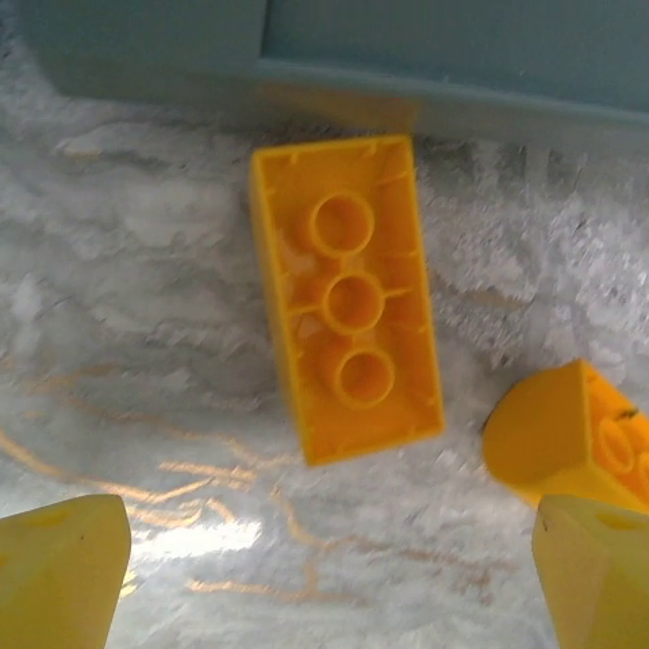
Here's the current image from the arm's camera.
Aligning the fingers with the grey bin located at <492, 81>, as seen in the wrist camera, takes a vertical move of 70 millimetres up.
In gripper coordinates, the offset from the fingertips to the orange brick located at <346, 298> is 3 millimetres to the right, 28 millimetres up and 35 millimetres forward.
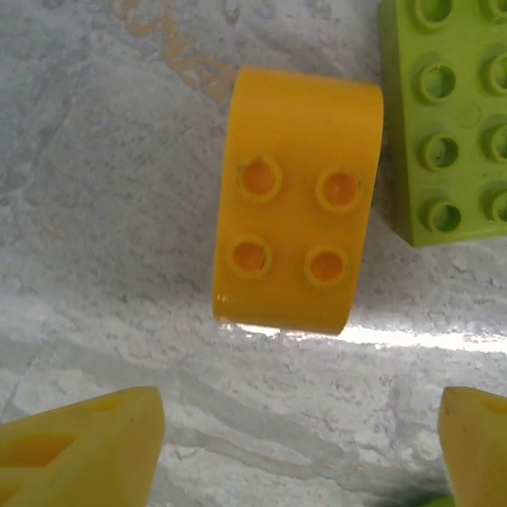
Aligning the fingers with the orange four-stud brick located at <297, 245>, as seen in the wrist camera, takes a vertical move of 36 millimetres up.
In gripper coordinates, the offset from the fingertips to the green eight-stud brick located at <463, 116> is 39 millimetres to the right, 59 millimetres up and 36 millimetres forward.
